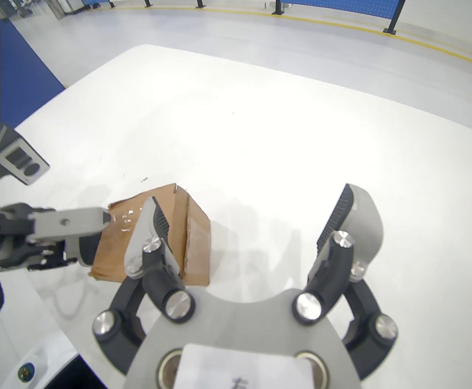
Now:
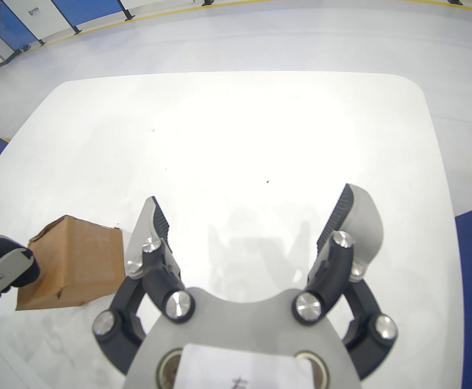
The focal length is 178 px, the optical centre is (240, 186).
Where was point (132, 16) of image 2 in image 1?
[203, 5]
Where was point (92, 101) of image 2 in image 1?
[172, 69]
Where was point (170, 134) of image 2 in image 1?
[250, 120]
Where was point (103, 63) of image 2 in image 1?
[165, 41]
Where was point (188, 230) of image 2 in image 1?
[260, 215]
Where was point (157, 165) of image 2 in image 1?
[233, 145]
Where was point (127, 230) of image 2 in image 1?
[194, 197]
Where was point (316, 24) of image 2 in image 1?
[379, 60]
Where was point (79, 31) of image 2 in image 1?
[150, 5]
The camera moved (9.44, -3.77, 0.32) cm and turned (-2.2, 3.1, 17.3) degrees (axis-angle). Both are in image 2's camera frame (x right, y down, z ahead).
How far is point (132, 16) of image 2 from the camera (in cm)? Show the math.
Match in image 1: (203, 5)
Lens distortion: too large to triangulate
Depth ≈ 264.5 cm
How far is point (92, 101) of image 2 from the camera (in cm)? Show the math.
Match in image 1: (172, 69)
Lens distortion: too large to triangulate
Depth ≈ 43.7 cm
